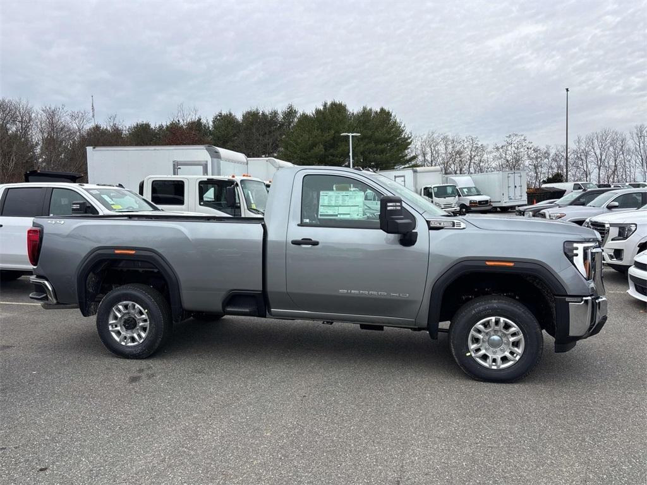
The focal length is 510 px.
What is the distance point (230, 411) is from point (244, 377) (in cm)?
79

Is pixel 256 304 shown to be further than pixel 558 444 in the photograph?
Yes

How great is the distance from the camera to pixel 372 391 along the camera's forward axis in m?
4.34

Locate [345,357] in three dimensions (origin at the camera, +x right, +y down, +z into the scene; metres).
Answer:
(0.24, 1.20, 5.32)

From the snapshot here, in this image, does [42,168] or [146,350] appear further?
[42,168]

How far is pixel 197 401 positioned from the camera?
4.16m

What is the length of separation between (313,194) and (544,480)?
119 inches

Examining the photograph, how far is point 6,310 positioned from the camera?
771cm

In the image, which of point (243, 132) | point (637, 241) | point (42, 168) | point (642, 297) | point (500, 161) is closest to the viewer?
point (642, 297)

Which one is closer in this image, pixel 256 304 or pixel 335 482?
pixel 335 482

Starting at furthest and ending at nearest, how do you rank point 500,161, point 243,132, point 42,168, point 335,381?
point 500,161, point 243,132, point 42,168, point 335,381

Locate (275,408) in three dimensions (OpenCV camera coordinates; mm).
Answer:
(-376, 1311, 3988)

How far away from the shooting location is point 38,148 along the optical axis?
3331 centimetres

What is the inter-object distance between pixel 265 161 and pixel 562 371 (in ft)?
44.8

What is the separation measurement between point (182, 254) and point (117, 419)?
1715mm

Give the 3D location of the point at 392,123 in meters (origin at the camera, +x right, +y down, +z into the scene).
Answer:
(6.83, -11.75, 49.97)

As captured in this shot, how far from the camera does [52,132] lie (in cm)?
3481

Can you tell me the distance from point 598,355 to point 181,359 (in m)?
4.35

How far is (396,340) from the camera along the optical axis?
5.94 meters

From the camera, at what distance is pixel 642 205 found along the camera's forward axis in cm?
1302

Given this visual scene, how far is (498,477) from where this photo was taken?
9.80ft

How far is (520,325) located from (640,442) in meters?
1.23

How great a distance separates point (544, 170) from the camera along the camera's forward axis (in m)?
63.0
